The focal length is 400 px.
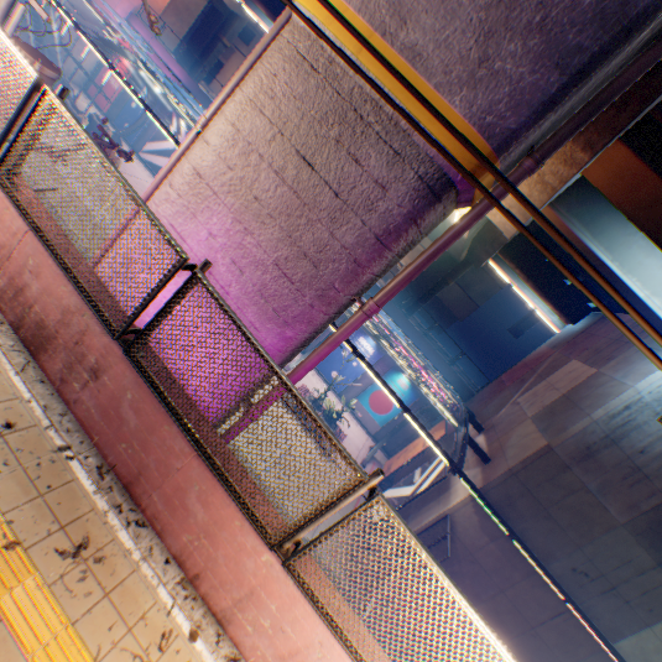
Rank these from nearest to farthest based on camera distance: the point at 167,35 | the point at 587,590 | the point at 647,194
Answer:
the point at 647,194 → the point at 587,590 → the point at 167,35

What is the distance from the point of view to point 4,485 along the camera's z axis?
128 inches

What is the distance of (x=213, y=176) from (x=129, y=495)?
4.06m

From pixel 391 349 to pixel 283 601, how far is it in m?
12.7

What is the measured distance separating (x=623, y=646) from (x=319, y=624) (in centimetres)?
1541

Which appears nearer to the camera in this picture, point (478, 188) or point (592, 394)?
point (478, 188)

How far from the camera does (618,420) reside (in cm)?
1265

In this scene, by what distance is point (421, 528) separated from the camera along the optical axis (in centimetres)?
1457

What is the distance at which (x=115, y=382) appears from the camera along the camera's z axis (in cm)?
397

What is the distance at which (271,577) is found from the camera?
143 inches

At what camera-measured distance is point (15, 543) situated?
3.04 m

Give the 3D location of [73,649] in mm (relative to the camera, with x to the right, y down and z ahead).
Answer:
(-1943, 2396, 2885)

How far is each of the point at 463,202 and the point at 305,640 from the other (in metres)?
5.23

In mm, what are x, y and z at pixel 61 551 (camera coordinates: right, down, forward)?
(-2295, 1870, 3254)

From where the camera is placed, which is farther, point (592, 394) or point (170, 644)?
point (592, 394)

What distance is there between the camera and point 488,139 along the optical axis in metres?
4.38

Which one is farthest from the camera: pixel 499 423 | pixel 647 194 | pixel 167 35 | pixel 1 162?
pixel 167 35

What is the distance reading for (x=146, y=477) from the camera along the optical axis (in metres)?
3.95

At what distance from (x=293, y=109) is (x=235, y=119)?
822 mm

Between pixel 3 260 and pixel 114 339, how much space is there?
1.80 meters

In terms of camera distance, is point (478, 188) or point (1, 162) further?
point (1, 162)

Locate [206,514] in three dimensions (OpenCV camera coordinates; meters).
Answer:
(-1.22, 1.78, 3.79)

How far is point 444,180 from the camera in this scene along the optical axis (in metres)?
4.59
